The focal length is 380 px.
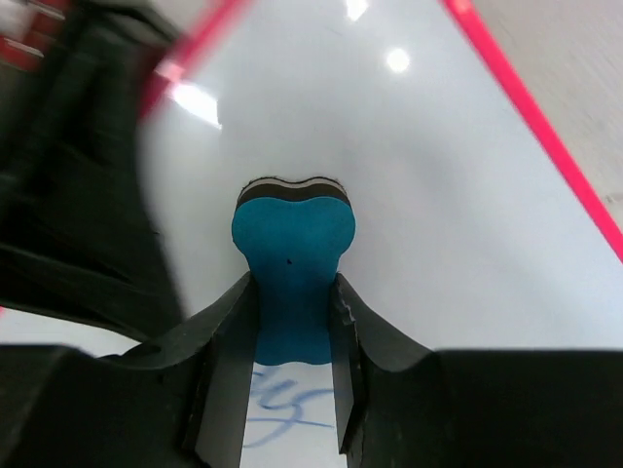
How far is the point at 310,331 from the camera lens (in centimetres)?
13.6

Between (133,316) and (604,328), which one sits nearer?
(133,316)

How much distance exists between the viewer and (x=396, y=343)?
0.266 feet

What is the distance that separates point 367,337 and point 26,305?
0.116 metres

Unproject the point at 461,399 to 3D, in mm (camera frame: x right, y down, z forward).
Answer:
(13, 13, 32)

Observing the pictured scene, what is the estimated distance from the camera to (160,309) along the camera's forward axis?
0.146m

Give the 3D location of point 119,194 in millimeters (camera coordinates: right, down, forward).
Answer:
(-62, -15, 121)

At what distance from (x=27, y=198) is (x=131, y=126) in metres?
0.039

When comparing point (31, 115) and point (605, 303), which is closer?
point (31, 115)

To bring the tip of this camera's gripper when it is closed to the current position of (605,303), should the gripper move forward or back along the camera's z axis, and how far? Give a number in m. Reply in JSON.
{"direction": "forward", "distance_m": 0.070}

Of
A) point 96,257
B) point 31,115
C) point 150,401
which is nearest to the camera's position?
point 150,401

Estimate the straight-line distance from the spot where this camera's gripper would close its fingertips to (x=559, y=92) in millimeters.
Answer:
185

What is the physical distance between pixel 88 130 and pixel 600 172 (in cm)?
24.8

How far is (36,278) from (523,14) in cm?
26.3

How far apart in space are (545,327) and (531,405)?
0.242 m

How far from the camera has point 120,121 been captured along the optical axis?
111 millimetres

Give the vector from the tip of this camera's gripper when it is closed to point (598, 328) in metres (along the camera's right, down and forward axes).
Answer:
(0.176, 0.036, 0.073)

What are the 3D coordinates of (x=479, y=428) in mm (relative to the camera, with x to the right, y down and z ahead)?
(13, 15, 30)

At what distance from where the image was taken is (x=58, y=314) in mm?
133

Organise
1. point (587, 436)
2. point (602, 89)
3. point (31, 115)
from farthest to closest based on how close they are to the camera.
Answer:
point (602, 89), point (31, 115), point (587, 436)

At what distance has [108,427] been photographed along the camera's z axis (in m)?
0.041

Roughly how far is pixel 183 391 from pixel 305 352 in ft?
0.295

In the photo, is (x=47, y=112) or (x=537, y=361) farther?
(x=47, y=112)

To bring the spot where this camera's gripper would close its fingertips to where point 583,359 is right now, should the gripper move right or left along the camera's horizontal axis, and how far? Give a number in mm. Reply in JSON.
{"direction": "right", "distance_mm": 32}

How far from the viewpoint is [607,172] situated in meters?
0.211

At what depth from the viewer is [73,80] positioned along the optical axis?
0.319ft

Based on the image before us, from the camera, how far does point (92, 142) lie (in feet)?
0.354
